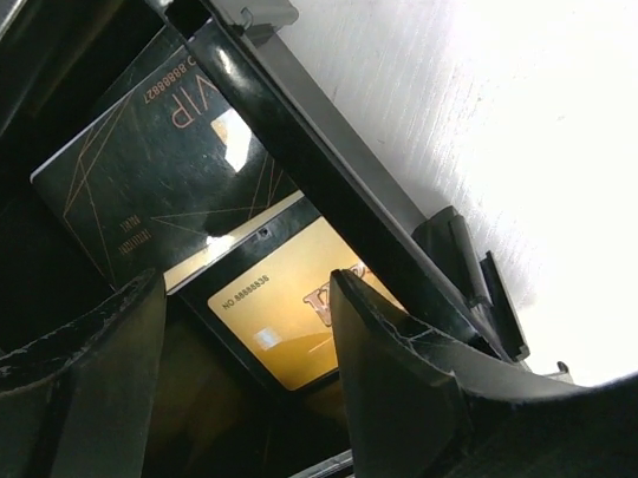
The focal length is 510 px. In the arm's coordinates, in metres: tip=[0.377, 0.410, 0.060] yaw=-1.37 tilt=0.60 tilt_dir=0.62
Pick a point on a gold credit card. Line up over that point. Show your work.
Gold credit card: at (290, 313)
Spot straight below the gripper: (264, 249)
Offset right in the image ~ 0.008 m
Offset up in the image ~ -0.026 m
Image right, in the arm's axes = (cos(yaw), sin(yaw)) = (cos(-1.37), sin(-1.37)) = (0.199, -0.980)
Image up, in the arm's axes = (-sin(yaw), cos(yaw)) = (0.980, 0.199)
Move = offset right * image right + offset up * image up = 0.008 * (0.199, -0.980) + (-0.026) * (0.980, 0.199) = (-0.024, -0.013) m
Target = tip + move = (0.377, 0.410) + (-0.024, -0.013) = (0.353, 0.397) m
Length of the move = sqrt((-0.024)**2 + (-0.013)**2) = 0.027 m
Lined up to begin with (within 0.02 m)? 0.027 >= 0.02, so no
